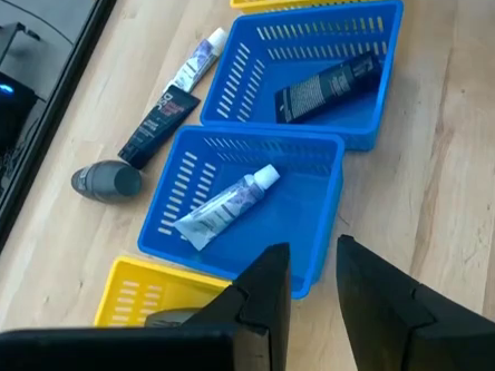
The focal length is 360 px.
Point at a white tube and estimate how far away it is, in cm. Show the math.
Position in the image: (200, 226)
Opposite edges: (186, 237), (271, 165)
Apparent span = √((271 − 186)² + (237 − 165)²) = 111 px
Actual span ≈ 9.8 cm
Distance from the camera = focal length × actual span / apparent span = 360 × 9.8 / 111 = 31.8 cm
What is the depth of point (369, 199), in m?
0.283
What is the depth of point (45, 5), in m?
2.738
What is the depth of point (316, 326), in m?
0.268
